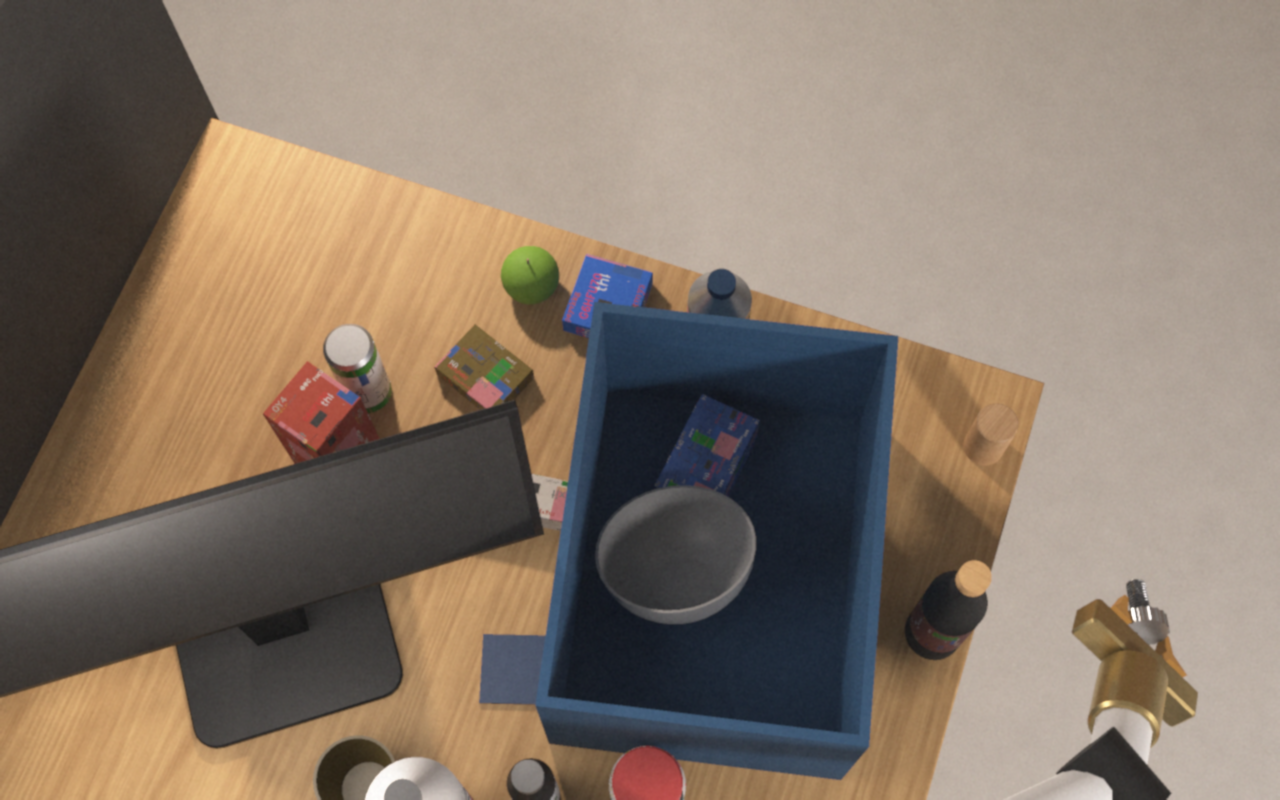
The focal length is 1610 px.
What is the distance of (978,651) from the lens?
2.469 m

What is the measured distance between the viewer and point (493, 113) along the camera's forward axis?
9.214 ft

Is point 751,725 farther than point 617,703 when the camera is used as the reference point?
No

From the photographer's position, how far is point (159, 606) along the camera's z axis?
56.27 inches

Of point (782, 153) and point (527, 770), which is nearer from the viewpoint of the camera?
point (527, 770)

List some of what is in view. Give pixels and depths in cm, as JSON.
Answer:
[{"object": "bolt", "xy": [1144, 615], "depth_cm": 157.8}, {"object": "box", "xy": [604, 288], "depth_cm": 179.8}]

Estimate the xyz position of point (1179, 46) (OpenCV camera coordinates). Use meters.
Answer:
(0.957, -0.627, 2.853)

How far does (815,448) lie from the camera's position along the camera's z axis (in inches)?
69.25

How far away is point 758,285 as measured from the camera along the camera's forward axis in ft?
8.824

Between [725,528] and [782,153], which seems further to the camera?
[782,153]

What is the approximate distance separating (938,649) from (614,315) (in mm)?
471

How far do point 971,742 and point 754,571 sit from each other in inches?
34.25

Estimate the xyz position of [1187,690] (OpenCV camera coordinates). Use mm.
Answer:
(528, 280, 1551)

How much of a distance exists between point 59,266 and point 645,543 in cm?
67.5

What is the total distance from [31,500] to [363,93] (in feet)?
4.170

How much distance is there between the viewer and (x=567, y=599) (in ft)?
5.091

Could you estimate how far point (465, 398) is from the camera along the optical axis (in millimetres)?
1784

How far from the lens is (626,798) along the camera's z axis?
1513mm
